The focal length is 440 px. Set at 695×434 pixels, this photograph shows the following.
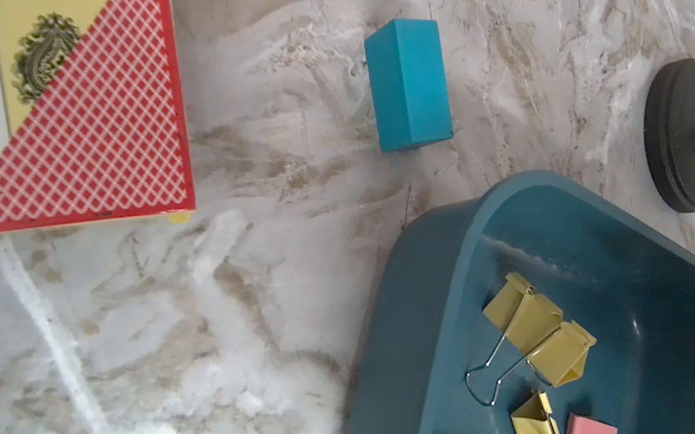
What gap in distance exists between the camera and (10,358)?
0.470 feet

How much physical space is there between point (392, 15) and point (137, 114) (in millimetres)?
132

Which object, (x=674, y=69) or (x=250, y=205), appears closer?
(x=250, y=205)

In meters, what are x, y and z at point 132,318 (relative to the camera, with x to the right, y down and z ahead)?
(-0.077, 0.035, 0.160)

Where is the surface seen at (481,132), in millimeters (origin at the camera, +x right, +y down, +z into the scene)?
(75, -43, 247)

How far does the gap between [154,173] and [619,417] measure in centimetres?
31.1

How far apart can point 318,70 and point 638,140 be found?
0.263 meters

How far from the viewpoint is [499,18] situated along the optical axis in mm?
258

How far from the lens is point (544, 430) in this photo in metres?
0.230

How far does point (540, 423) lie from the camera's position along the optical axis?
9.09 inches

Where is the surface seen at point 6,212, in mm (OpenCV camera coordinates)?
(-97, -1, 128)

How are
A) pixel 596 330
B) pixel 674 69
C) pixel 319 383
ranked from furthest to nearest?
1. pixel 674 69
2. pixel 596 330
3. pixel 319 383

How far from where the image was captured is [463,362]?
229mm

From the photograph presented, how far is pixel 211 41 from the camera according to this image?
178 mm

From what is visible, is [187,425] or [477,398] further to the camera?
[477,398]

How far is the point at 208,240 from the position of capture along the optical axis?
174 millimetres

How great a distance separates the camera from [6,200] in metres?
0.129

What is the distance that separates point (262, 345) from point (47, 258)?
0.081 metres

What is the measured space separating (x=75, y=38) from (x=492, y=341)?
0.223 m

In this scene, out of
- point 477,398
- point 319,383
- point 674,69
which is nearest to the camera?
point 319,383

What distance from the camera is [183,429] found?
0.546 feet

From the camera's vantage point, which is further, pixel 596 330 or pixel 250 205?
pixel 596 330

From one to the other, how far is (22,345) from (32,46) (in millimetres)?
87
